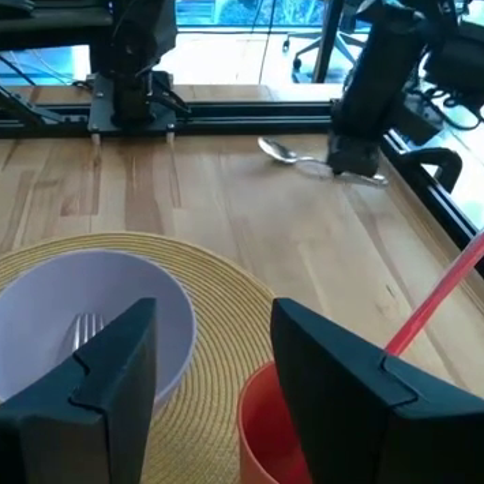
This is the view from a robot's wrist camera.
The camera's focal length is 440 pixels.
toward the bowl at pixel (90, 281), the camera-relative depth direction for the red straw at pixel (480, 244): farther
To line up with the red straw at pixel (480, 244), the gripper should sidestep right.
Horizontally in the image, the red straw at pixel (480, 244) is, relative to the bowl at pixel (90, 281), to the right.
